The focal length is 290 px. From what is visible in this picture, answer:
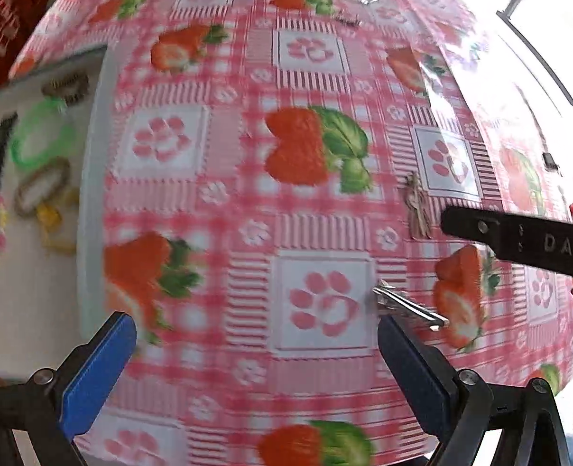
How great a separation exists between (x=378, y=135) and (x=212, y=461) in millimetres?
287

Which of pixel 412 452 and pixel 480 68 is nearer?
pixel 412 452

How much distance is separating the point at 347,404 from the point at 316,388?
0.088ft

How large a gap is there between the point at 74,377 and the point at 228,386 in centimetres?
12.8

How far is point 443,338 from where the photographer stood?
0.195 m

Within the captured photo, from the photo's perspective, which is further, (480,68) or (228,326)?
(480,68)

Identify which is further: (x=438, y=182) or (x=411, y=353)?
(x=438, y=182)

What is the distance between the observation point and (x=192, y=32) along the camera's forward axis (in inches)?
10.00

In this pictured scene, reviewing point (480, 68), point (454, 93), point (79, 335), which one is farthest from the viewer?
point (480, 68)

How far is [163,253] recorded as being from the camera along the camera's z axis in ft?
0.620

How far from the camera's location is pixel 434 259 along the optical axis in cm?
21.2

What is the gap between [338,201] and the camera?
21.4 centimetres

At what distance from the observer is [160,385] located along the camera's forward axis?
0.165m

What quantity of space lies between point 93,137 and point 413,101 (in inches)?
11.54

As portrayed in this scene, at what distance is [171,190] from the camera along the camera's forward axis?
7.94 inches

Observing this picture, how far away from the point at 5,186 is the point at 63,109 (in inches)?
3.69

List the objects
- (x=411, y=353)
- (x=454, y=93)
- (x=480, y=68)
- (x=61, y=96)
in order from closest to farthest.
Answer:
(x=411, y=353), (x=61, y=96), (x=454, y=93), (x=480, y=68)

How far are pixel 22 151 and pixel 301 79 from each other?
28.2cm

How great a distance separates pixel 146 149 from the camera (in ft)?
0.684

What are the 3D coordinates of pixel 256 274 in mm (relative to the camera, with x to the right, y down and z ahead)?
(-20, 27, 193)

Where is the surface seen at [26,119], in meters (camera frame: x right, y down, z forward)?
(-0.268, -0.121, 0.198)

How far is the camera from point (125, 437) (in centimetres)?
14.6

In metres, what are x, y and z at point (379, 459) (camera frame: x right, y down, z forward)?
(0.075, 0.168, 0.163)
